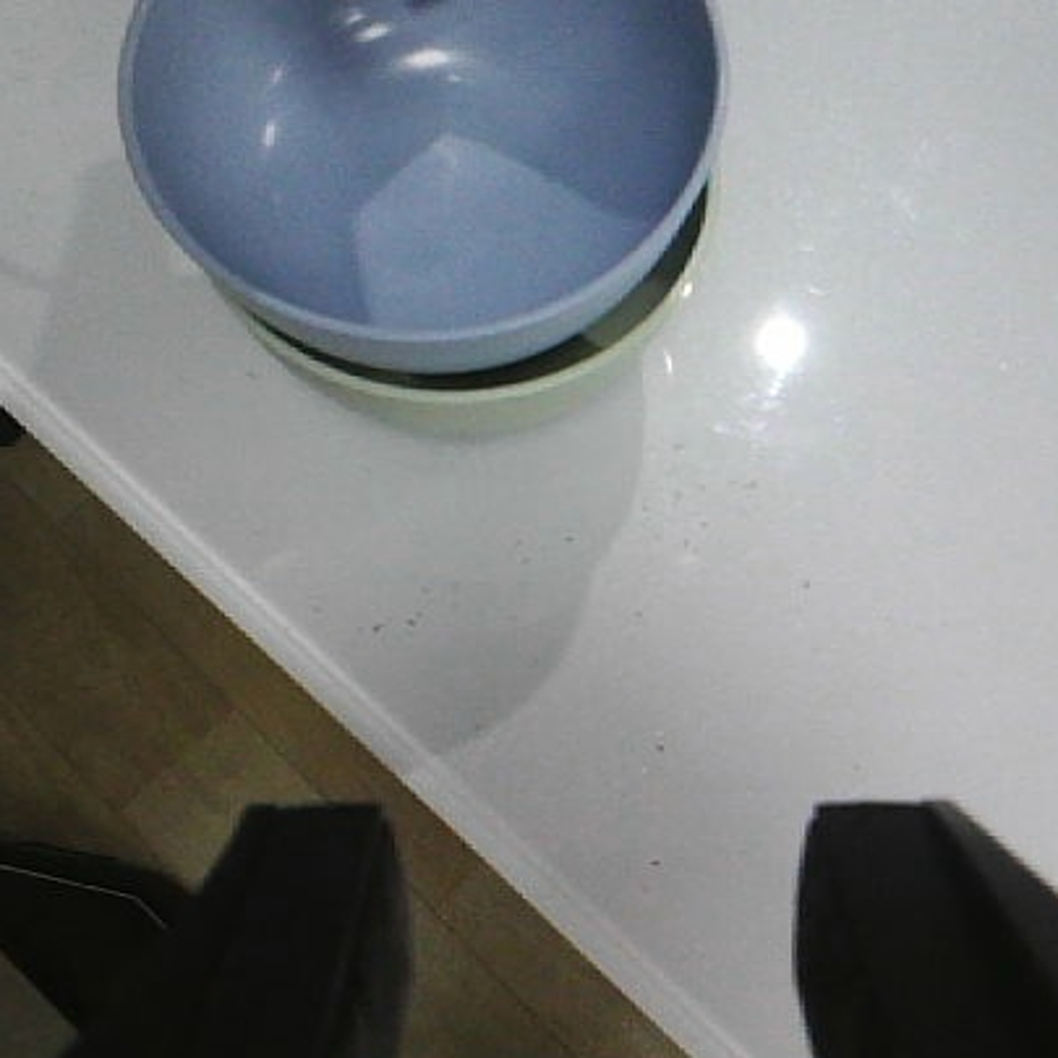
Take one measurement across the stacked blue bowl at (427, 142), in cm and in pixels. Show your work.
Actual size ≈ 12.8 cm
Edge pixels: (134, 176), (711, 176)
Size in pixels = 711 - 134 = 577 px
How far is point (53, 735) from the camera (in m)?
1.120
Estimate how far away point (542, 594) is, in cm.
34.7
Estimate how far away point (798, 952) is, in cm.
11.1
